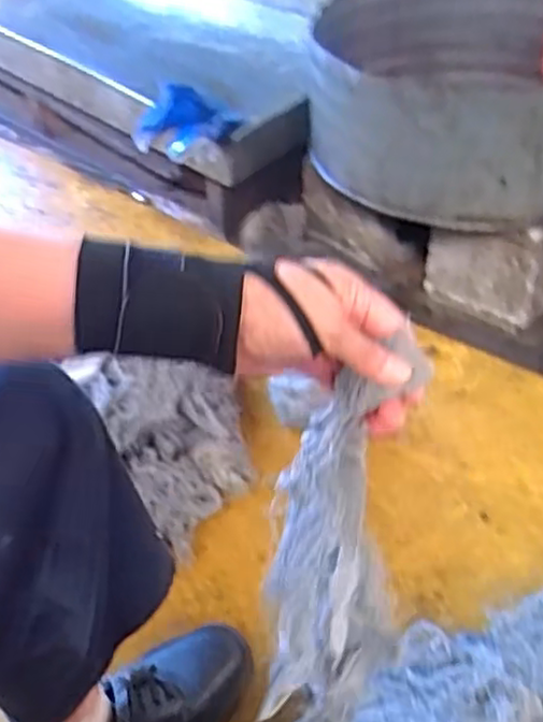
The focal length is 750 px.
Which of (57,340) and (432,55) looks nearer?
(57,340)

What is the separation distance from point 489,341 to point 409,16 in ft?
1.980

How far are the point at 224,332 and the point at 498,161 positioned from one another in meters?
0.729

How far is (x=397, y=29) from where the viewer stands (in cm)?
135.8

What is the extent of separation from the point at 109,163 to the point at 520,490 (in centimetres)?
111.8

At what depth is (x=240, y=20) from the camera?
2.006 metres

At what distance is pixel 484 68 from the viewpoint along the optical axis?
55.67 inches

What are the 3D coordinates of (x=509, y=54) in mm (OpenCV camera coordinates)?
(431, -555, 1375)

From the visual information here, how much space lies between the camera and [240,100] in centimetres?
157.4

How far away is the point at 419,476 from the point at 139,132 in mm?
763

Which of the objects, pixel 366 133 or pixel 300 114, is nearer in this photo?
pixel 366 133

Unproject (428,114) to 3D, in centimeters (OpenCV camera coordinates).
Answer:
(20.4, -31.9, 98.2)

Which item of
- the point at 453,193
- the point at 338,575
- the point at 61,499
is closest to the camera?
the point at 61,499

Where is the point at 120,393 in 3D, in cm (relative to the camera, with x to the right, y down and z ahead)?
(-18.1, 4.0, 90.5)

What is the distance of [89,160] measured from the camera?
5.466ft

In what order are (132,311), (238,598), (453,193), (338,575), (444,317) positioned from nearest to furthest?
(132,311), (338,575), (238,598), (453,193), (444,317)

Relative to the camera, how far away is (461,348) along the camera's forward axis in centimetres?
114.2

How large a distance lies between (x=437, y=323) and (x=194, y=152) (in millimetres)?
492

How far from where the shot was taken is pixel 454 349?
1142mm

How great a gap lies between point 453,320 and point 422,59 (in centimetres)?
53.8

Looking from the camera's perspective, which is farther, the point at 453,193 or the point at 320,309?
the point at 453,193

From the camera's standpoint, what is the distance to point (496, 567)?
33.90 inches

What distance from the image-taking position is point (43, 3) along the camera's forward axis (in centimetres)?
210.9
